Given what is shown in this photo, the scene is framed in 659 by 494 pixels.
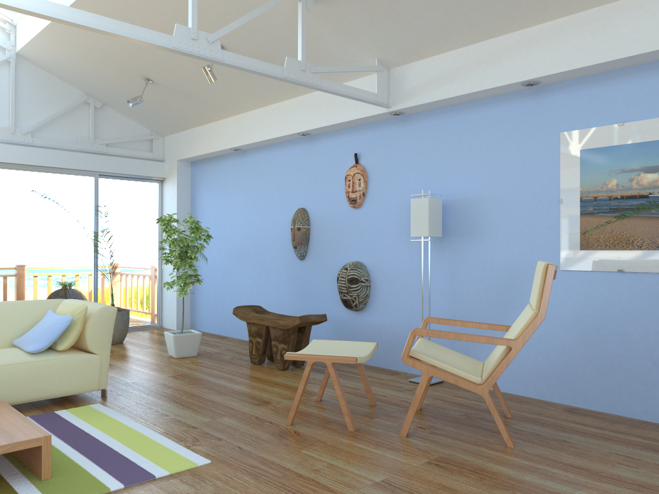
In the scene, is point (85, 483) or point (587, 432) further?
point (587, 432)

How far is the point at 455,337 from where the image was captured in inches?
122

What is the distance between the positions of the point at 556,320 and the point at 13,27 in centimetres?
639

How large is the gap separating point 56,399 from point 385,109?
11.0 ft

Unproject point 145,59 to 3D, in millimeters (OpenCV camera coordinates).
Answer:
(-1853, -1885, 5736)

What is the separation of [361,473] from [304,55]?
2849mm

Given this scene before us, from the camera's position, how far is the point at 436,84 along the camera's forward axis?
4.41 m

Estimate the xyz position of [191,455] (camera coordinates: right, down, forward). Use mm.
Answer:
(-693, 1049, 2865)

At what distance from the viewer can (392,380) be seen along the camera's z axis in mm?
4568

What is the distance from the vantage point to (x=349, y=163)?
5373 mm

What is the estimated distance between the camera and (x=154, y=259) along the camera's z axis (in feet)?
25.0

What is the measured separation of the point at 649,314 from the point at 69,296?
606 centimetres

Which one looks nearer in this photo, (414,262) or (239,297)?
(414,262)

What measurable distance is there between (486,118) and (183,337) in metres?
3.38

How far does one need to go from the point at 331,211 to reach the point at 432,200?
1364 mm

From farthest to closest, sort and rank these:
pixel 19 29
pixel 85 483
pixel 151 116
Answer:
pixel 151 116
pixel 19 29
pixel 85 483

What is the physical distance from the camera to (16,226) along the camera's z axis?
642 cm

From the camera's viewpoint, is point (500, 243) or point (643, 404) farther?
point (500, 243)

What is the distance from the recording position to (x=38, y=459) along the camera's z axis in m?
2.58

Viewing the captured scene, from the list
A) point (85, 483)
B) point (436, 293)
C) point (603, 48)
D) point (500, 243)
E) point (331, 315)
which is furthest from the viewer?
point (331, 315)

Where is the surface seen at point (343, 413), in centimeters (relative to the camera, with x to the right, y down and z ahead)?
(8, 96, 329)

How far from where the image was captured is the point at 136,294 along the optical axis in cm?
744

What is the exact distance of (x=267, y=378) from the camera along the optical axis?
463 centimetres
